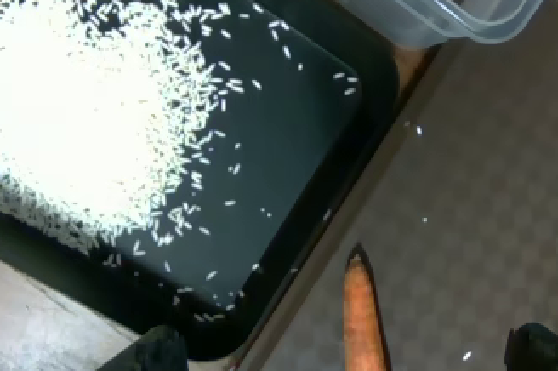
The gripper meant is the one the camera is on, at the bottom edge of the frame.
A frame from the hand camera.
Input: what sideways move puts the gripper in line with the black tray seen at x=307, y=126 in millimeters? Format: JSON Use signs: + is right.
Output: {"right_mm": -20}
Input: What's the forward offset of the black tray seen at x=307, y=126 from the fingertips along the tool axis in millimeters? Format: JSON
Output: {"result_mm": 225}
